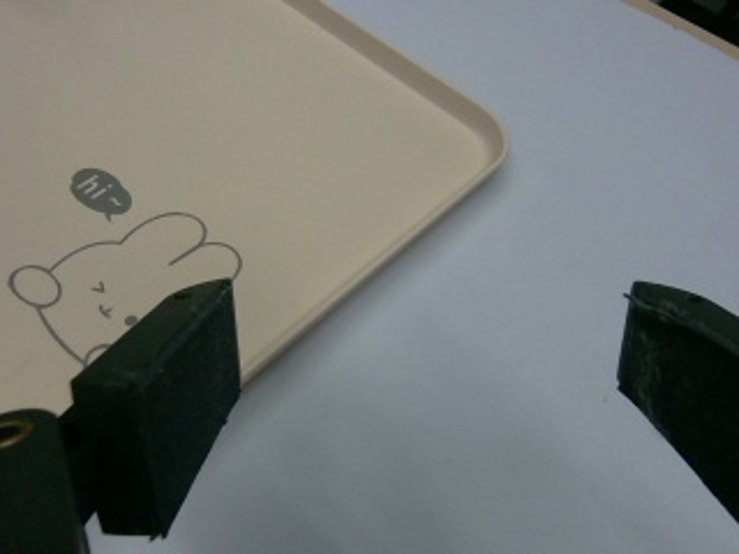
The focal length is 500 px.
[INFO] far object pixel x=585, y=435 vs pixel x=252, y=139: Pixel x=252, y=139.
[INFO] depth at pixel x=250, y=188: 23.7 cm.
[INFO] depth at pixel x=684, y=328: 7.9 cm.
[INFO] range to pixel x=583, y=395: 20.0 cm.
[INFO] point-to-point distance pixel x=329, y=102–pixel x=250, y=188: 7.8 cm.
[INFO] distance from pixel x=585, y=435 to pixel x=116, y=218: 21.1 cm.
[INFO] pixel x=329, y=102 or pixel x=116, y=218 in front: Pixel x=116, y=218.
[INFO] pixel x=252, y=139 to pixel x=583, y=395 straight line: 19.5 cm.
